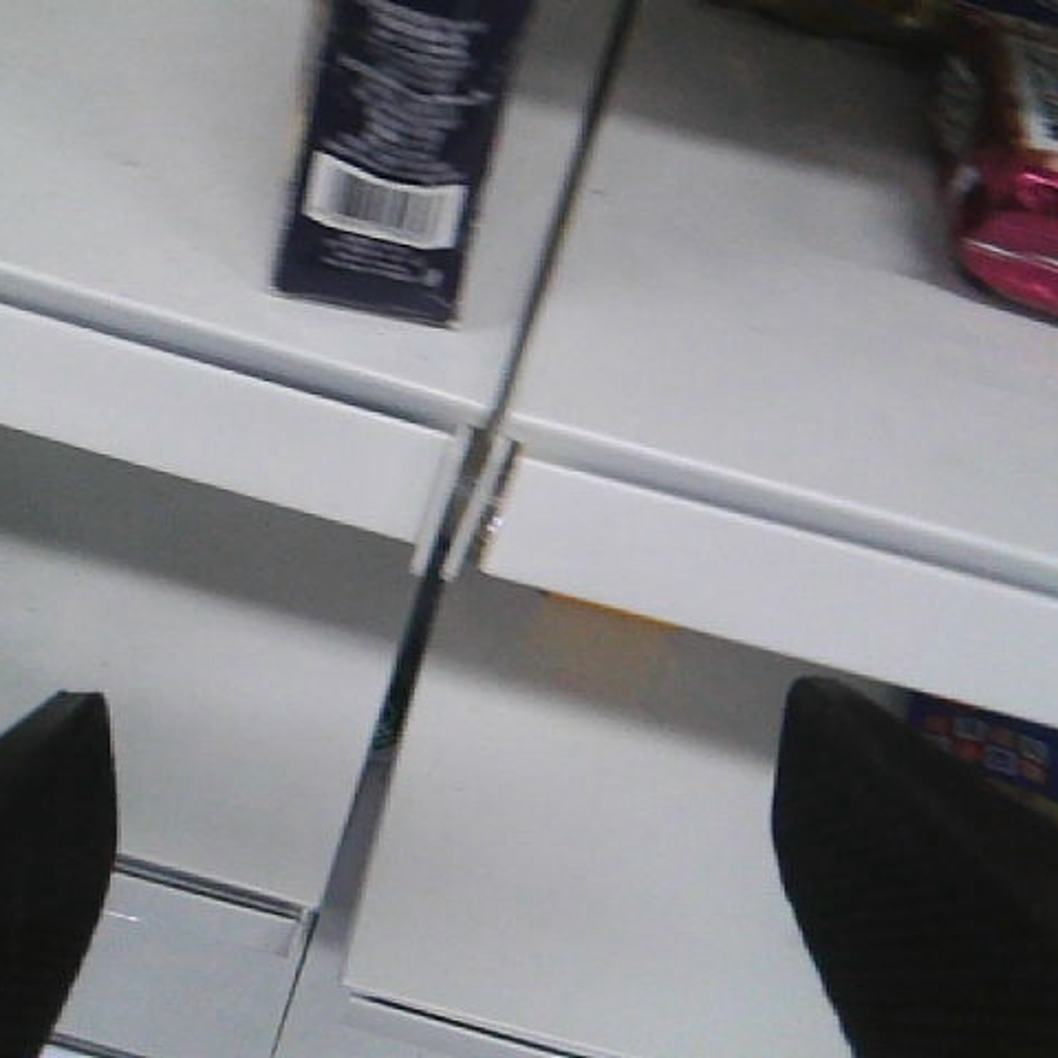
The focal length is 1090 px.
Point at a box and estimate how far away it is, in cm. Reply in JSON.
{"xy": [391, 144], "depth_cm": 21.3}
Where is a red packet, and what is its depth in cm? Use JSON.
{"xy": [1052, 179], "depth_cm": 25.7}
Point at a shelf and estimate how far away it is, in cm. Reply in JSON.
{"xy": [29, 179], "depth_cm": 25.9}
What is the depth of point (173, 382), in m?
0.24
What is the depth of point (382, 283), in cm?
24.0
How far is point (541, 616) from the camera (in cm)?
57.4
